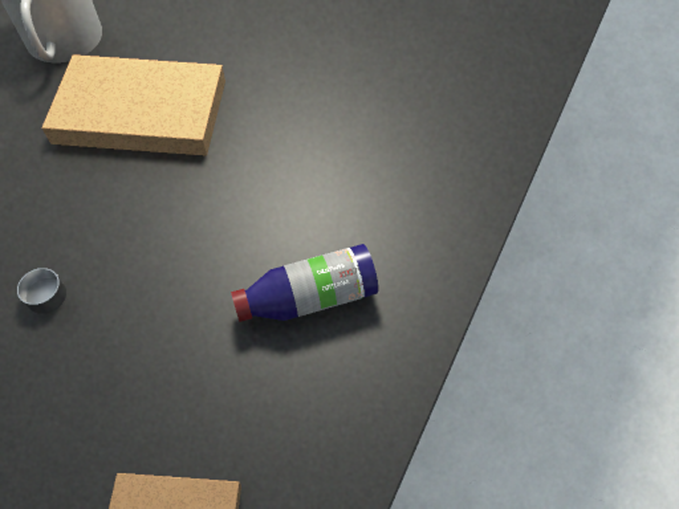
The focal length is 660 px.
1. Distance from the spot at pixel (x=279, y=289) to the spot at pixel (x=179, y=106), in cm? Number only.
28.0
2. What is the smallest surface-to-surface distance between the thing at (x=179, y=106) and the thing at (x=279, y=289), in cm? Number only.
18.8
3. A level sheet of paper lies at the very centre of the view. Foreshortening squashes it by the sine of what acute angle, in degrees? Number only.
60
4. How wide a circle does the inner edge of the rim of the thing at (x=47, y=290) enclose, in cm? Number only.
3.8
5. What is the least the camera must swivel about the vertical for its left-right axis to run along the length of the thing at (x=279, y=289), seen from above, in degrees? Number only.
18
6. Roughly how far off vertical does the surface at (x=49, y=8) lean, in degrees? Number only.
0
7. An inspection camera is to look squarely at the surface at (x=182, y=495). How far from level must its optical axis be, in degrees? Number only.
90
